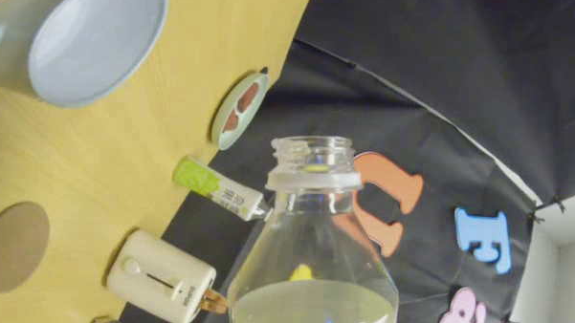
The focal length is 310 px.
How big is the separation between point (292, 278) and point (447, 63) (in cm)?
107.8

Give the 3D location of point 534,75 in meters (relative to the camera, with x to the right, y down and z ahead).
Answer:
(0.797, -0.422, 0.757)

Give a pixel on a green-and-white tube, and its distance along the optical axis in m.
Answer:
(217, 188), 0.564 m

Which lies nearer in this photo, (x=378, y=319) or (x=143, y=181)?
(x=378, y=319)

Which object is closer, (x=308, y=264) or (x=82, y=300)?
(x=308, y=264)

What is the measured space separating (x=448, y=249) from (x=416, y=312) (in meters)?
0.280

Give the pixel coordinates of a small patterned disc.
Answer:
[239, 110]

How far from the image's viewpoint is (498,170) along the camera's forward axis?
1131mm

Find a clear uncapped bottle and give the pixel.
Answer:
(313,309)

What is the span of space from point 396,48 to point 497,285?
1.114m

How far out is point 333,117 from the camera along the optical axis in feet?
3.256

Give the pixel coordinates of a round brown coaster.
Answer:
[12,247]

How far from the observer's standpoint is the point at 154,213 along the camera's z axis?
2.349ft

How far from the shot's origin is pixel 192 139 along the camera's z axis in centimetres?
74.3

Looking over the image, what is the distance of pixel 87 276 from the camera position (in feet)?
1.557

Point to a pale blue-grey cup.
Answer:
(78, 36)

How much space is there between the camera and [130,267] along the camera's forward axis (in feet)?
1.473

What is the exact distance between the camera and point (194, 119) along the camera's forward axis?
2.220 ft

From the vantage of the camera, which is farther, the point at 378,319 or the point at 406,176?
the point at 406,176

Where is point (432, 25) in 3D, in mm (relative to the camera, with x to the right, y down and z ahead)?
(435, -550, 828)

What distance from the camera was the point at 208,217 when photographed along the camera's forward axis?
0.784 m

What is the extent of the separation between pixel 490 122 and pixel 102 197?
1.232 m
